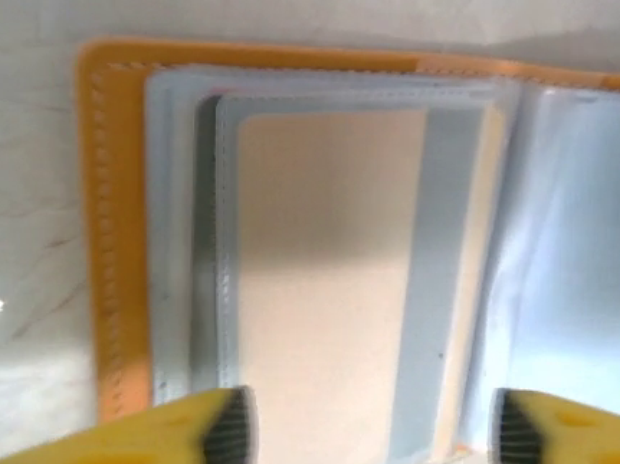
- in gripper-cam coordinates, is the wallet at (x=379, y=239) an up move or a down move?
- up
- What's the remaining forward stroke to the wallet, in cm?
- about 2.7 cm
